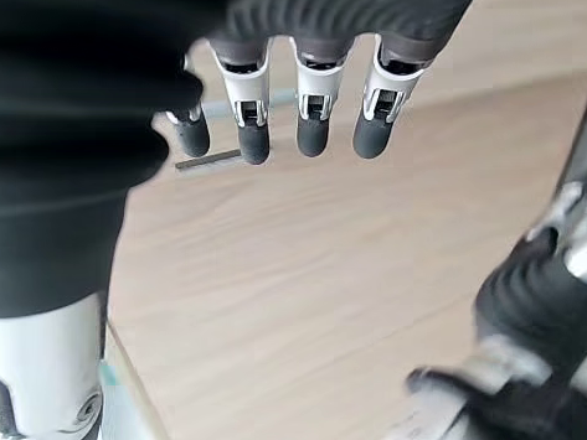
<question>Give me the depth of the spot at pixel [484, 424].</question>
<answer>Approximately 7.3 inches.</answer>
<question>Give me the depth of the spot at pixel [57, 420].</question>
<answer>Approximately 2.8 inches.</answer>
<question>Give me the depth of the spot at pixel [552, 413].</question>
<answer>Approximately 7.4 inches.</answer>
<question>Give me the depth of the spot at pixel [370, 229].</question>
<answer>Approximately 26.9 inches.</answer>
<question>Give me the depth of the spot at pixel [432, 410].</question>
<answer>Approximately 7.4 inches.</answer>
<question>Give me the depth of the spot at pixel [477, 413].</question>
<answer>Approximately 7.3 inches.</answer>
